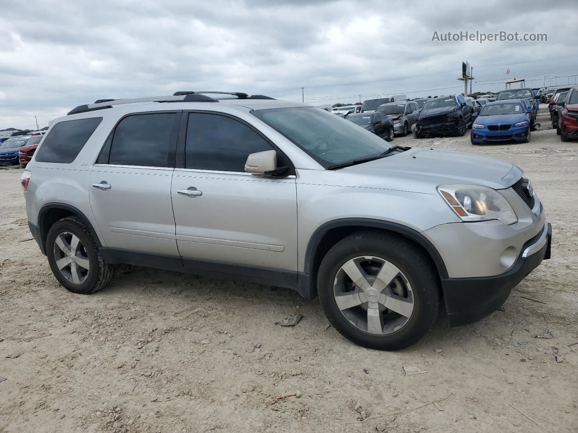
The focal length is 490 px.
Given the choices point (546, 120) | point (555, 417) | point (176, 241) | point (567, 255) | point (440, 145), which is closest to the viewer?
point (555, 417)

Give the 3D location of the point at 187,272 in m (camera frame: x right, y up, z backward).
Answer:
(-0.87, -0.48, -4.22)

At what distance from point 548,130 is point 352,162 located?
19.8 m

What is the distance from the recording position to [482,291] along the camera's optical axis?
3.06 meters

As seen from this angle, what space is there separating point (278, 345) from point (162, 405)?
0.97 m

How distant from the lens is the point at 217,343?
3725 mm

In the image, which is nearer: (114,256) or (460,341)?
(460,341)

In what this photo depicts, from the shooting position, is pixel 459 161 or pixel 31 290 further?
pixel 31 290

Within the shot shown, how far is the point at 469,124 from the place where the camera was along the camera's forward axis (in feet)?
75.9

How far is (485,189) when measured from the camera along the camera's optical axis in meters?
3.12

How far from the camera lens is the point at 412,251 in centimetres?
315

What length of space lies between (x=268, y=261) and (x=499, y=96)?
26216mm

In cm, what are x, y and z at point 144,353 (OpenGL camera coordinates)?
(-106, -101, -362)

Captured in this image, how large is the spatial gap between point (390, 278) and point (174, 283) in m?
2.64

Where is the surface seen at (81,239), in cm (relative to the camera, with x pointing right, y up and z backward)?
(-196, -22, -469)

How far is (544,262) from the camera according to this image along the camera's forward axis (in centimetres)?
490

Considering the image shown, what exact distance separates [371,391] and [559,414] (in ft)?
3.29

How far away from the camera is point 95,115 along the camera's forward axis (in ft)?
15.6

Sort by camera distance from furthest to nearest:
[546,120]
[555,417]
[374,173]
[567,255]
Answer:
[546,120] > [567,255] > [374,173] > [555,417]

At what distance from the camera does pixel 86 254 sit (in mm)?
4785

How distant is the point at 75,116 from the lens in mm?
4930

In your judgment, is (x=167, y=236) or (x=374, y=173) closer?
(x=374, y=173)

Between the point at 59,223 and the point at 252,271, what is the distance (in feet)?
7.11
